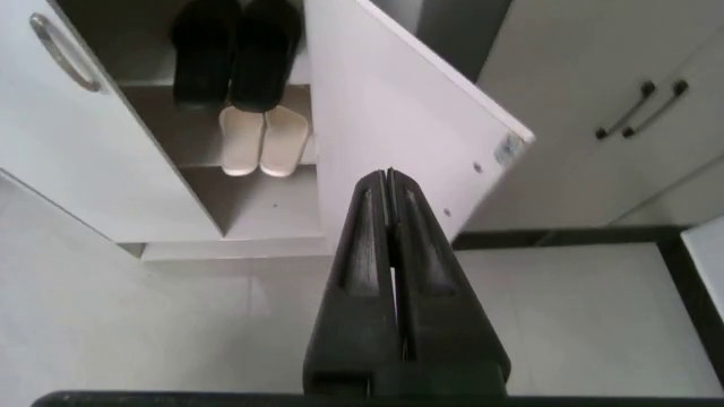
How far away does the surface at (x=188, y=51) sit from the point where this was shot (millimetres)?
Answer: Roughly 566mm.
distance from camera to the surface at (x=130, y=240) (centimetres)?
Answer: About 91.3cm from the camera.
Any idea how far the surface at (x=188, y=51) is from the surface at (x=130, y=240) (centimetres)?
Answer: About 56.8cm, straight-line.
